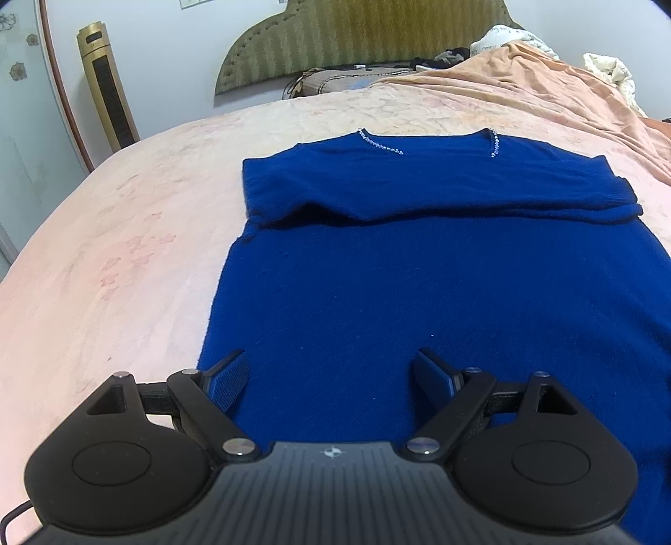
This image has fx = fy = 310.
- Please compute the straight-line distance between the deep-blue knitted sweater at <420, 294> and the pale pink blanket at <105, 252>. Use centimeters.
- 32.2 cm
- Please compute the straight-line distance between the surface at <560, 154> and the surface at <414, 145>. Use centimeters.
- 20.8 cm
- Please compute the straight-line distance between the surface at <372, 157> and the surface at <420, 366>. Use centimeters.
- 26.4 cm
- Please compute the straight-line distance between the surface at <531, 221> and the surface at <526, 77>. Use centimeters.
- 64.9 cm
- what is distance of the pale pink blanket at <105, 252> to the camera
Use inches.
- 11.1 in
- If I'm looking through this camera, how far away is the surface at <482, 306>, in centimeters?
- 17.3 cm
